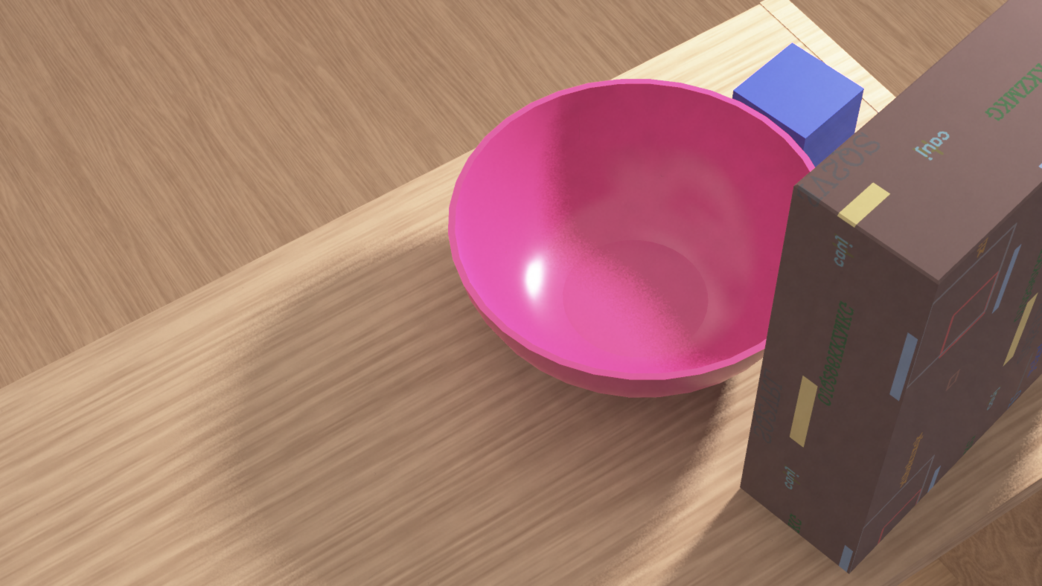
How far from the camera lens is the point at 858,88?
77.2 centimetres

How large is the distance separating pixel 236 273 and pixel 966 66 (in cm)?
35.1

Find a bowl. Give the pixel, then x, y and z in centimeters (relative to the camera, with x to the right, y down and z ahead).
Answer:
(628, 233), at (4.9, -2.7, 77.2)

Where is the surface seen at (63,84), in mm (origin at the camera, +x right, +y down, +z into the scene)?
(-722, -329, 2648)

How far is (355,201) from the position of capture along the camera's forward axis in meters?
2.497

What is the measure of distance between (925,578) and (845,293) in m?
0.471

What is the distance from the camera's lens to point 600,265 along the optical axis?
0.762m

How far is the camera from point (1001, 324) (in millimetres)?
612

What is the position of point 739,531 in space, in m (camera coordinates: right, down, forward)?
(0.089, 0.097, 0.685)

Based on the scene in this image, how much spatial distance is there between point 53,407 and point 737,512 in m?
0.296

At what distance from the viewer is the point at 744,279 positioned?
2.456 ft

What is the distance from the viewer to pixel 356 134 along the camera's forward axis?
2576 millimetres

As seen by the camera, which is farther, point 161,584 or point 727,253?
point 727,253

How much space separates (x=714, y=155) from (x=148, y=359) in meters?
0.269

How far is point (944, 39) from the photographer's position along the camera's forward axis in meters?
2.676

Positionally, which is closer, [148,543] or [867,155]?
[867,155]

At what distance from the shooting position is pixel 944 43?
2.671 meters

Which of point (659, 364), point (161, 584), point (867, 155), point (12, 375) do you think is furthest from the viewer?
point (12, 375)
